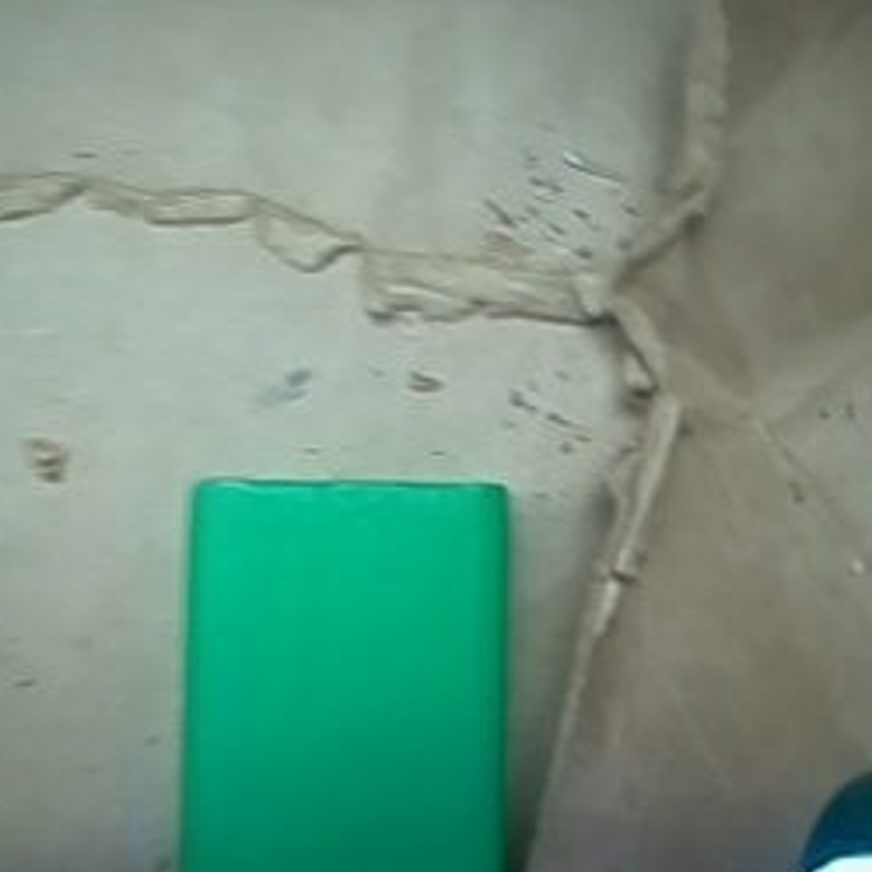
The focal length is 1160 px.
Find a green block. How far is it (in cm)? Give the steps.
Position in the image: (344, 817)
Opposite edges: (180, 821), (506, 826)
Size in the image = sqrt((506 - 180)^2 + (826 - 821)^2) = 326 px
Real size: about 2.9 cm
Depth = focal length * real size / size in the image = 1160 * 2.9 / 326 = 10.3 cm
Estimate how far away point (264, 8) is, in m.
0.118
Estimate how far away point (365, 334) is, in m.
0.115
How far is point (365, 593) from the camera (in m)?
0.103
